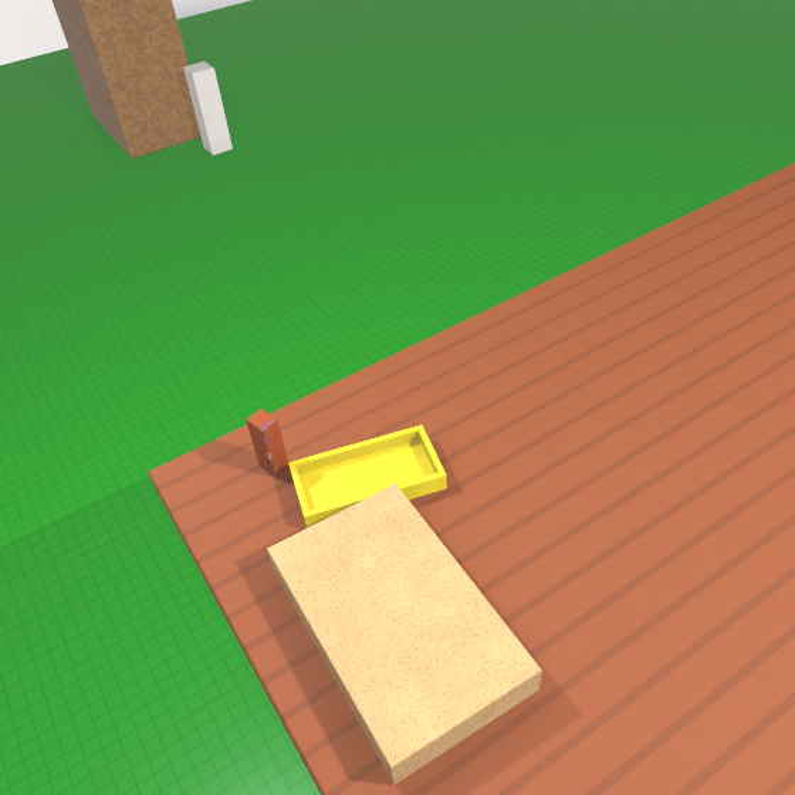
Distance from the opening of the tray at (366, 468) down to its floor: 1.6 centimeters
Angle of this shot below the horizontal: 44°
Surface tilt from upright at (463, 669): 90°
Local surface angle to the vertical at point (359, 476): 90°
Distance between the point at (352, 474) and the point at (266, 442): 9.7 centimeters
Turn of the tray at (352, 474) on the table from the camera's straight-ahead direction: 76°
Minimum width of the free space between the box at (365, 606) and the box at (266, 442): 10.3 centimeters
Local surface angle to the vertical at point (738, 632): 90°
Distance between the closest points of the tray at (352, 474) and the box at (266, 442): 1.1 centimeters
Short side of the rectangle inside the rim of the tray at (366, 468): 6.3 centimeters
